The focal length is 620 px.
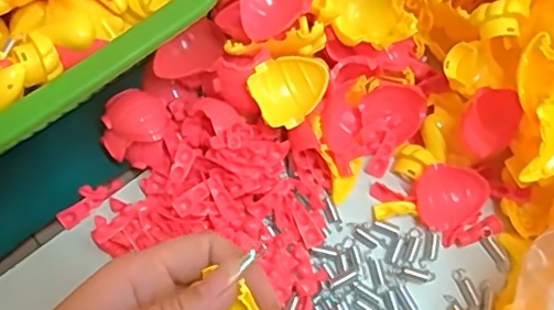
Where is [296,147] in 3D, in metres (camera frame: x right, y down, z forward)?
(0.011, -0.004, 0.360)

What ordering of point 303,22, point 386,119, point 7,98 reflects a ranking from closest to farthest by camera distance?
1. point 7,98
2. point 303,22
3. point 386,119

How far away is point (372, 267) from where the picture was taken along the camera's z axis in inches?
14.63

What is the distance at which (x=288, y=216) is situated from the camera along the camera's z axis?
36.8 centimetres

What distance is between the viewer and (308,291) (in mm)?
360

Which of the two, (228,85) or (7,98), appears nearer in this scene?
(7,98)

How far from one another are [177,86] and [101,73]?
8.7 centimetres

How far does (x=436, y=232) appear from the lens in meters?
0.378

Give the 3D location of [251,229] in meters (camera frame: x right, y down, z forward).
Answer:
(-0.015, 0.044, 0.367)

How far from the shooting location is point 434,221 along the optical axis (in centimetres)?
37.7

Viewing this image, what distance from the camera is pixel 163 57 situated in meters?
0.379

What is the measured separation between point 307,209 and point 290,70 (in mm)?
84

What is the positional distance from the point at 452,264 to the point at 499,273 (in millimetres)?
28

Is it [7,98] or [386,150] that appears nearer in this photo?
[7,98]

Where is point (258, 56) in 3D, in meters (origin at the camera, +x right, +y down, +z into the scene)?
(-0.011, -0.057, 0.362)

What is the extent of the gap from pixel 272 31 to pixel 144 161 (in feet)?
0.363

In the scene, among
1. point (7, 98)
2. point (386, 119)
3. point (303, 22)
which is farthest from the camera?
point (386, 119)

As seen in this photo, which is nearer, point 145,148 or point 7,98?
point 7,98

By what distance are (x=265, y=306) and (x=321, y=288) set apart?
107 millimetres

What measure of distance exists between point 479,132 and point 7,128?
25.4 cm

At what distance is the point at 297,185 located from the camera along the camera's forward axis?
37.5 cm

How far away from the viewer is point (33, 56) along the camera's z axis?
333 mm

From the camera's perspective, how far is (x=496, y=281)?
37.2 cm
